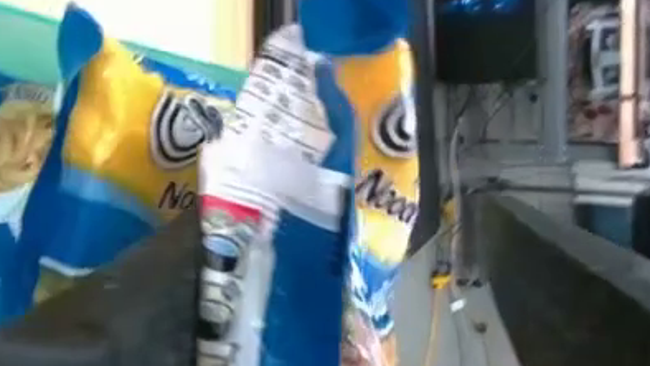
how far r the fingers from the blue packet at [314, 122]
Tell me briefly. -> About 0.024m from the blue packet at [314, 122].
